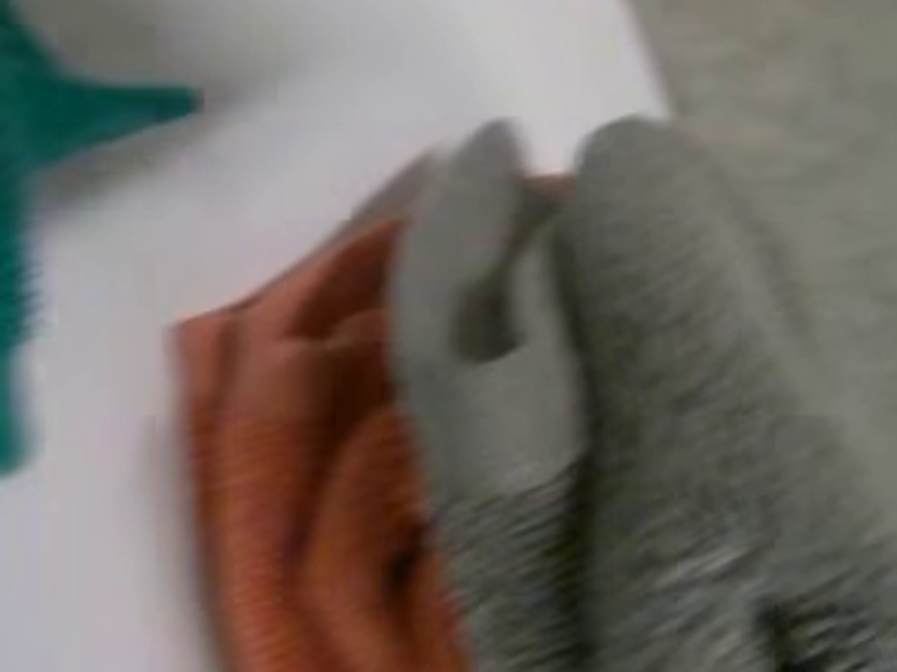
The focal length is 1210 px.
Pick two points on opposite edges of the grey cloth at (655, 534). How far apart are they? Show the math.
True span ≈ 5.6 cm
Endpoints: (455, 584), (861, 484)
Span in the image = √((861 − 455)² + (584 − 484)²) = 418 px
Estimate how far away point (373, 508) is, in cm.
20.8
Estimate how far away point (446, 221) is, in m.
0.266
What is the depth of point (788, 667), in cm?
14.0
